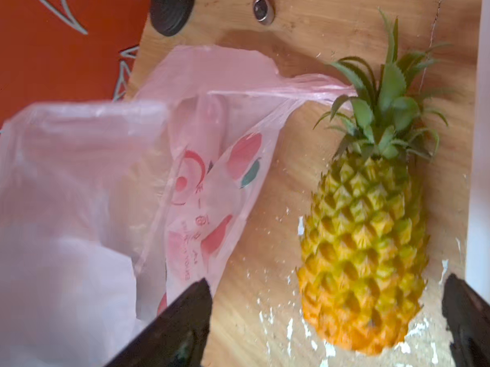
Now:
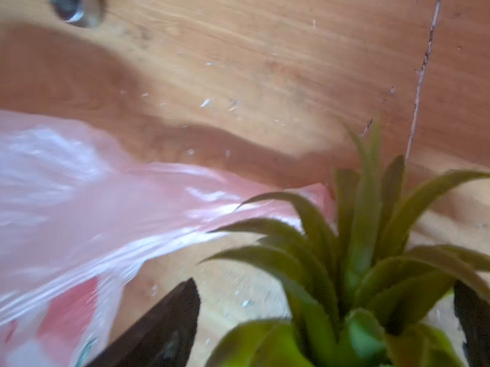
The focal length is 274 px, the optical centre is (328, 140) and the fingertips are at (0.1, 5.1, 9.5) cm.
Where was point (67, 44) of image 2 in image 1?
[254, 35]
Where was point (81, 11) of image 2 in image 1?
[266, 16]
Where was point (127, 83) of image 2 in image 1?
[281, 49]
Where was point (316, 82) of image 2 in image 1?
[377, 37]
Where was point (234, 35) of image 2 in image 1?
[337, 19]
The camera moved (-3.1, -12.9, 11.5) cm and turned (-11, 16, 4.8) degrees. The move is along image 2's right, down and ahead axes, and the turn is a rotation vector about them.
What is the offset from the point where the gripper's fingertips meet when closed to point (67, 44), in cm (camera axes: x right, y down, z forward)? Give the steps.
Same point in image 1: (254, 35)
Lens distortion: small, but non-square pixels can throw off triangulation
Depth ≈ 19.5 cm
Right of the camera ≈ -18.6 cm
Down from the camera ≈ -6.3 cm
Offset = (right, down, depth) − fingertips = (-18.6, -6.3, 19.5) − (0.1, 5.1, 9.5) = (-18.7, -11.4, 10.0) cm
Between the fingers? no
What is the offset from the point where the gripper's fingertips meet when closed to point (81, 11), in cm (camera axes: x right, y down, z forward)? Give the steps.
Same point in image 1: (266, 16)
Lens distortion: small, but non-square pixels can throw off triangulation
Depth ≈ 17.9 cm
Right of the camera ≈ -16.2 cm
Down from the camera ≈ -7.8 cm
Offset = (right, down, depth) − fingertips = (-16.2, -7.8, 17.9) − (0.1, 5.1, 9.5) = (-16.3, -12.9, 8.4) cm
Between the fingers? no
